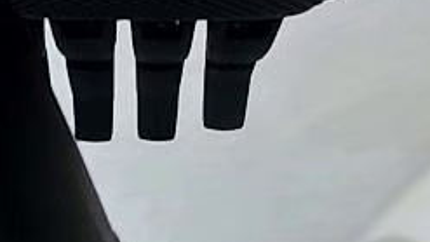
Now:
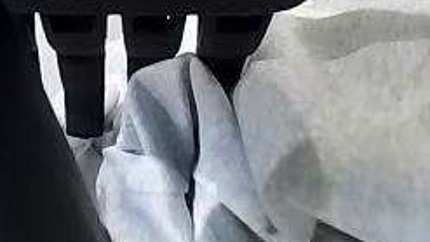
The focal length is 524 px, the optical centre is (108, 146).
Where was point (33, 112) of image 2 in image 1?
on the gripper
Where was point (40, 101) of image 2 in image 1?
on the gripper
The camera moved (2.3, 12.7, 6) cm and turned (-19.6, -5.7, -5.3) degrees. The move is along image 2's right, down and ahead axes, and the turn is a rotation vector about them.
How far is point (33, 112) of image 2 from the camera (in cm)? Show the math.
Same point in image 1: it moves with the camera, so can't triangulate
Depth by eye ~ 7.1 cm
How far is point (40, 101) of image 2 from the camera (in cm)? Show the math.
Same point in image 1: it moves with the camera, so can't triangulate
Depth by eye ~ 7.3 cm
